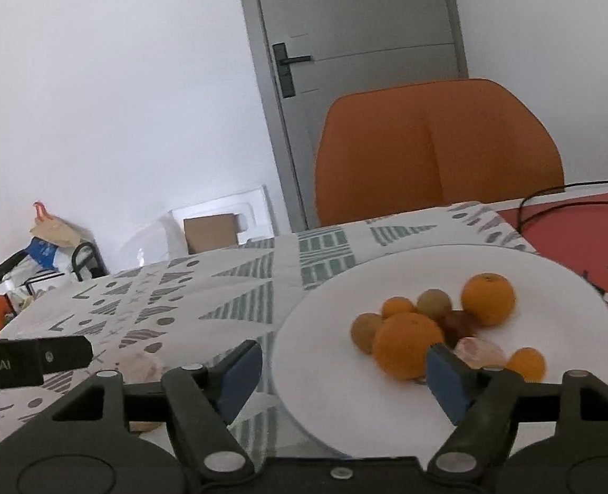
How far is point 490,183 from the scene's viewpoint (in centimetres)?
69.4

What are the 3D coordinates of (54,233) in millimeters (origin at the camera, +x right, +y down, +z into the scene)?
(-1248, -70, 1671)

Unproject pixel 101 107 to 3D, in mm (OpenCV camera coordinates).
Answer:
(-966, -651, 1598)

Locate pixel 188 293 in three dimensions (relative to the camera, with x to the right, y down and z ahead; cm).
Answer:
(-12.7, 5.0, 41.6)

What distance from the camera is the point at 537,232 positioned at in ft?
1.251

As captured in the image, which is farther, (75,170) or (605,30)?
(75,170)

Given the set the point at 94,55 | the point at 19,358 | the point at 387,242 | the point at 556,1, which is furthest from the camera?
the point at 94,55

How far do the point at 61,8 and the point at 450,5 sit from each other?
1.842m

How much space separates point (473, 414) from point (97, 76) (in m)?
1.973

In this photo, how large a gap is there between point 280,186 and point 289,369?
1.553m

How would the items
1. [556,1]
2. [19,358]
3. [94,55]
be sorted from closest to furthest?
[19,358], [556,1], [94,55]

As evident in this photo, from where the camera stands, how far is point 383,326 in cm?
23.3

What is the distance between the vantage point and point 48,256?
5.276 feet

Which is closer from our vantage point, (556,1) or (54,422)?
(54,422)

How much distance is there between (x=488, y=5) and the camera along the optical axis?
1.128 metres

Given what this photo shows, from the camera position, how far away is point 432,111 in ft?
2.375

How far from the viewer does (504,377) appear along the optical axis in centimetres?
8.4

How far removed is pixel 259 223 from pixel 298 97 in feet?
1.901

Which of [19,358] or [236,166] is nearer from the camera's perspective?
[19,358]

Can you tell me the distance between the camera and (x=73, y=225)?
1.810 meters

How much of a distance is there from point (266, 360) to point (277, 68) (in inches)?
59.11

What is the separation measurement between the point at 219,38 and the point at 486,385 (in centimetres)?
173.0

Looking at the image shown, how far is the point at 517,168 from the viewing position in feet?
2.169
